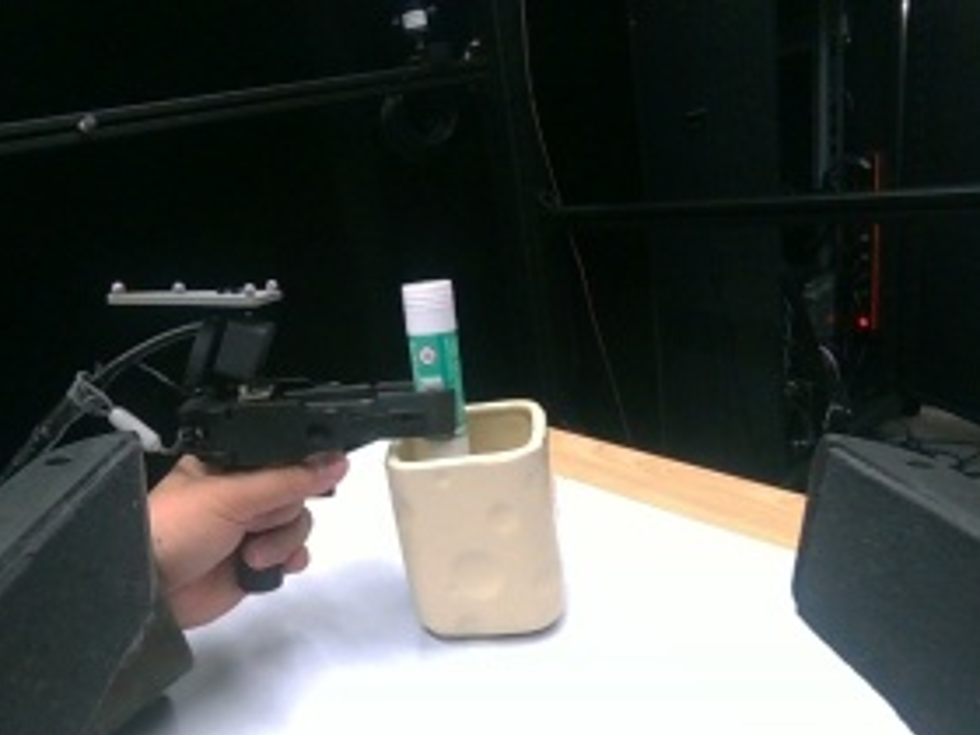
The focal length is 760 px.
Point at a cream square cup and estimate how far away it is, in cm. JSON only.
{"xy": [474, 498], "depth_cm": 37.2}
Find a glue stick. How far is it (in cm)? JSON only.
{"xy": [432, 292], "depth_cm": 38.7}
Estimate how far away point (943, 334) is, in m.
1.802
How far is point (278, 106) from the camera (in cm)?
129.7
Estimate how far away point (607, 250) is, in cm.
152.4
